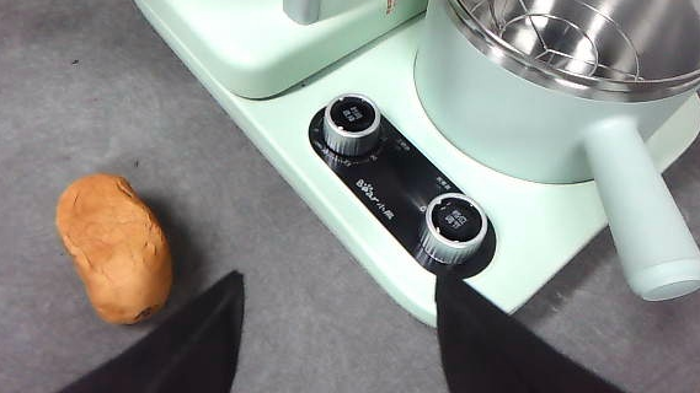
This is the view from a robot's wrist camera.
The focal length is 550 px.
Prompt: Distance of the potato from the gripper fingertips?
Response: 0.224 metres

